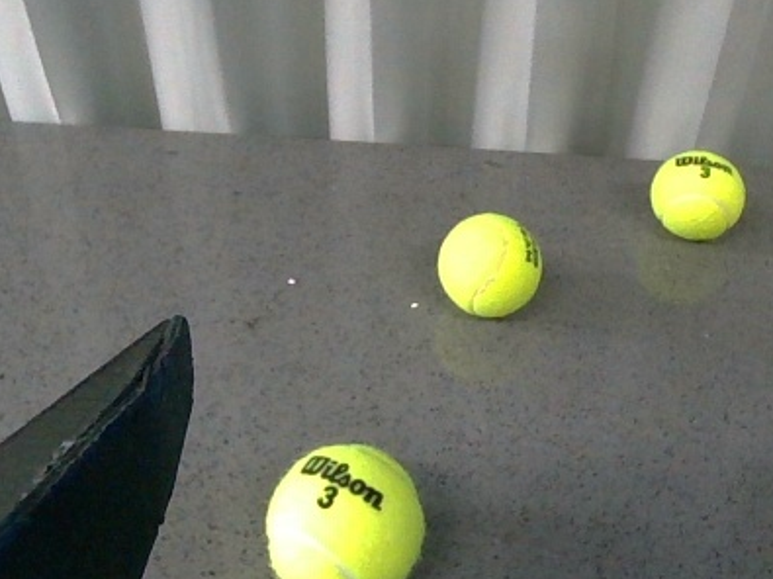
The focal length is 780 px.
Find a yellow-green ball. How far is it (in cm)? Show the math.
Location: (697, 184)
Opposite edges: (650, 195), (744, 195)
Apparent span = 744 - 650 = 94 px
Physical span ≈ 6.8 cm
Depth = focal length · physical span / apparent span = 780 · 6.8 / 94 = 56.4 cm
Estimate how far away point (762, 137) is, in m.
0.717
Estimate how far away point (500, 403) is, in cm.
44.9
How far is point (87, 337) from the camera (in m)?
0.476
